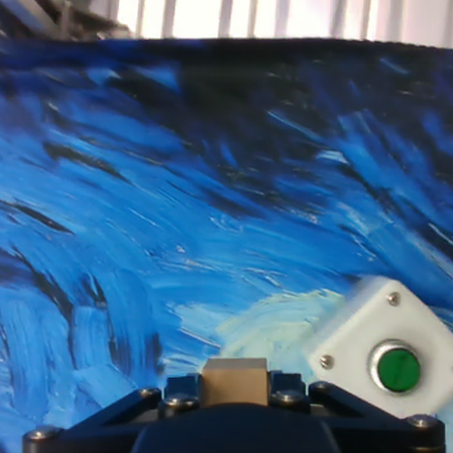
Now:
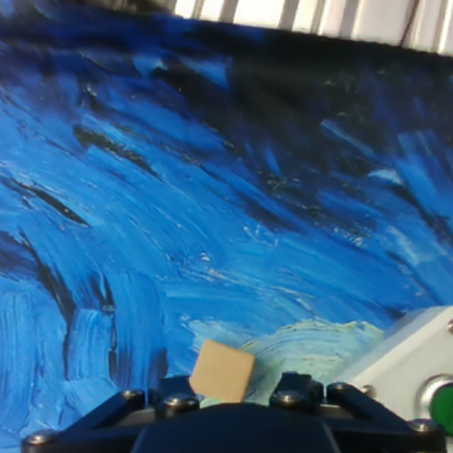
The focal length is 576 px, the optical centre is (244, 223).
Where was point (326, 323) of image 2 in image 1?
[293, 294]
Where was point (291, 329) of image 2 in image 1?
[263, 303]
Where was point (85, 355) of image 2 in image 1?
[87, 346]
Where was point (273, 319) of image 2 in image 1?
[246, 296]
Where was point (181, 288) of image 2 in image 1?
[162, 279]
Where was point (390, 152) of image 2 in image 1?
[333, 135]
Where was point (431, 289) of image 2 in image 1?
[381, 254]
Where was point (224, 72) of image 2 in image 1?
[174, 75]
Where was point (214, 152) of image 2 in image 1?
[175, 153]
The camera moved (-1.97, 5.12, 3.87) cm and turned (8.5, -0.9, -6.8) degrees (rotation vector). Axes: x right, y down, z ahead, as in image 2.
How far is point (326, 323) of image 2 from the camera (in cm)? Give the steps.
Match in image 1: (293, 294)
Lens distortion: small
With the camera's turn undone = (293, 294) rotated by (-8.5, 0.9, 6.8) degrees = (290, 389)
Shift in y = 389 − 323 = 66 px
Pixels from centre = 389 − 223 = 166 px
Depth = (focal length × move down − pixels from centre × move ahead) ÷ shift = (576 × 5.12 − 166 × 3.87) ÷ 66 = (2949.12 − 642.42) ÷ 66 = 2306.7 ÷ 66 = 34.9 cm
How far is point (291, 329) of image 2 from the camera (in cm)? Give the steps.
Match in image 1: (263, 303)
Lens distortion: small
With the camera's turn undone = (263, 303) rotated by (-8.5, 0.9, 6.8) degrees = (258, 395)
Shift in y = 395 − 329 = 66 px
Pixels from centre = 395 − 223 = 172 px
Depth = (focal length × move down − pixels from centre × move ahead) ÷ shift = (576 × 5.12 − 172 × 3.87) ÷ 66 = (2949.12 − 665.64) ÷ 66 = 2283.48 ÷ 66 = 34.6 cm
